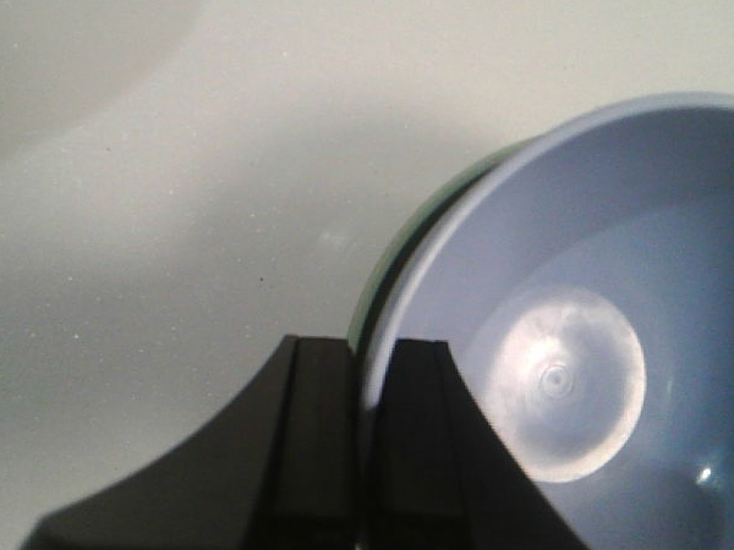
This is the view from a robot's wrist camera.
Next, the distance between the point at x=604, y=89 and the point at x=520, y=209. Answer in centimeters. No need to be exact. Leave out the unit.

10

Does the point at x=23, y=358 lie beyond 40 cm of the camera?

nope

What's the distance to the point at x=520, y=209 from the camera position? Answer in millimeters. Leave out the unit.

139

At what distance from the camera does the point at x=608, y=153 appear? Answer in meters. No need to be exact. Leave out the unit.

0.13

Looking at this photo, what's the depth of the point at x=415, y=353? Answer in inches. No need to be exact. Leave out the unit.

4

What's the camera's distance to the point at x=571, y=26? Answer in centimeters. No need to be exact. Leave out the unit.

20

